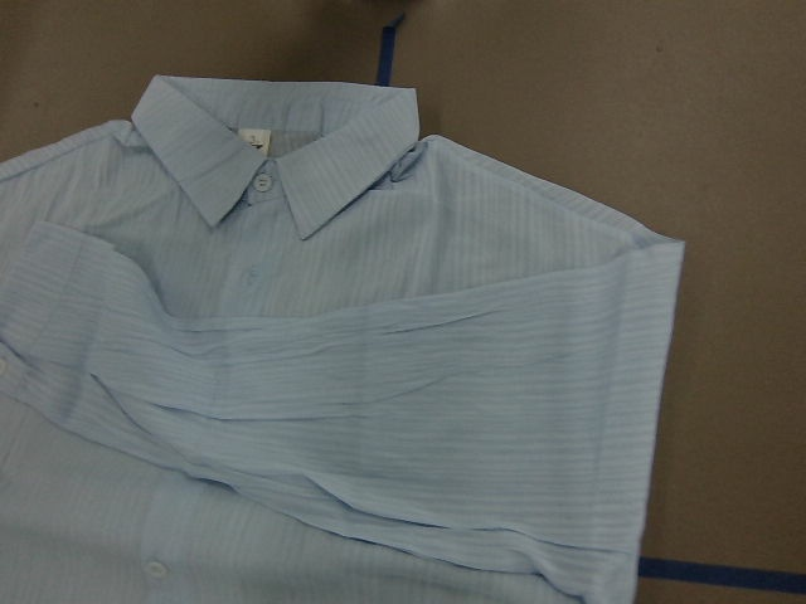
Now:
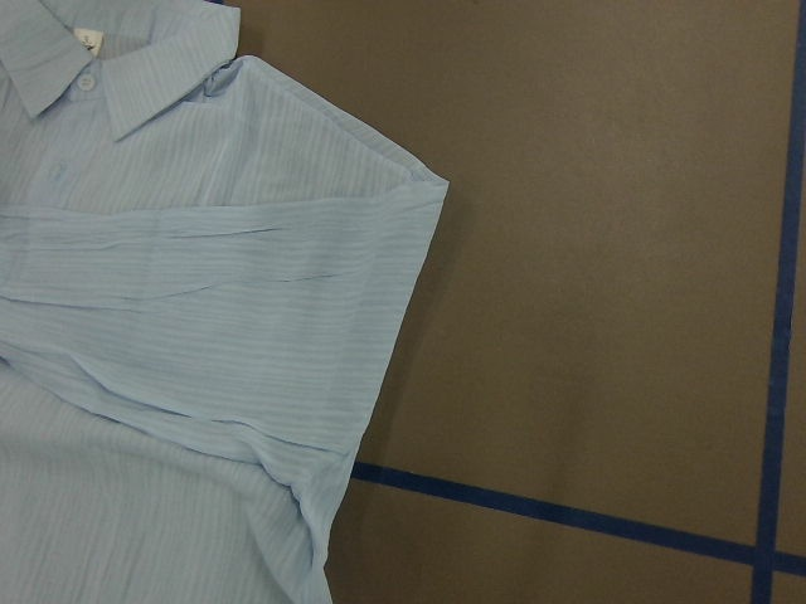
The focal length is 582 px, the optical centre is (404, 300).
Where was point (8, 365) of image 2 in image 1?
[235, 492]
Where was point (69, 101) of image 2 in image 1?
[248, 204]
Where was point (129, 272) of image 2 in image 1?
[344, 375]
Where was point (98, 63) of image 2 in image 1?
[273, 162]
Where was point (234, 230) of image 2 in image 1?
[450, 318]
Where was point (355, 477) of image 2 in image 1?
[640, 575]
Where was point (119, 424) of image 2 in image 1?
[376, 547]
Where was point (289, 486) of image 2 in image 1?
[580, 596]
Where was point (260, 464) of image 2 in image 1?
[540, 575]
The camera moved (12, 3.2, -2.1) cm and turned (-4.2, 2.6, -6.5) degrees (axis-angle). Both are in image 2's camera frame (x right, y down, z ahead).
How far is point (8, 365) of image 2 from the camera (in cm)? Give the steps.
In image 1: (235, 492)
Lens distortion: small
Without the rotation = (235, 492) rotated by (4.2, -2.6, 6.5) degrees = (191, 427)
Disparity in x = 191 - 8 = 183 px
Pixels from centre = 191 - 404 = -213 px
Depth = (focal length · move right - pixels from centre · move ahead) / disparity = (582 · 12 - (-213) · (-2.1)) / 183 = (6984 - 447.3) / 183 = 6536.7 / 183 = 35.7 cm
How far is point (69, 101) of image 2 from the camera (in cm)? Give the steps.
In image 1: (248, 204)
Lens distortion: small
Without the rotation = (248, 204) rotated by (4.2, -2.6, 6.5) degrees = (231, 139)
Disparity in x = 231 - 69 = 162 px
Pixels from centre = 231 - 404 = -173 px
Depth = (focal length · move right - pixels from centre · move ahead) / disparity = (582 · 12 - (-173) · (-2.1)) / 162 = (6984 - 363.3) / 162 = 6620.7 / 162 = 40.9 cm
